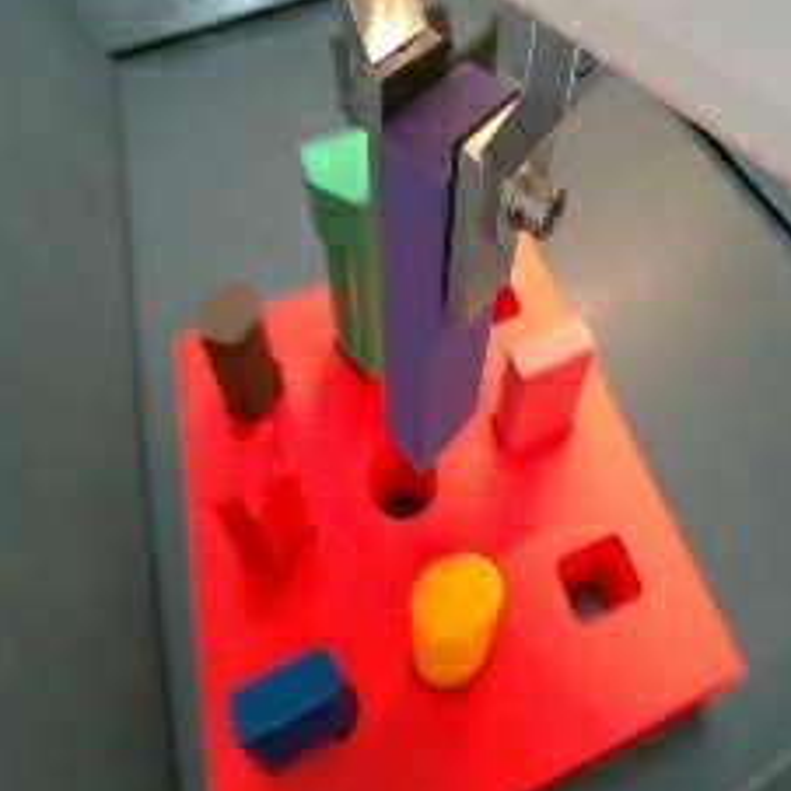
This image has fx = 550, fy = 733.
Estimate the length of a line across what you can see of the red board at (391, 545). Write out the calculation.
Physical span ~ 23.6 cm
Edges: (194, 558), (673, 527)
Span in pixels = sqrt((673 - 194)**2 + (558 - 527)**2) = 480 px
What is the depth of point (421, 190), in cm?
12.5
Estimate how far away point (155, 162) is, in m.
0.49
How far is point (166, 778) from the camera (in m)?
0.26
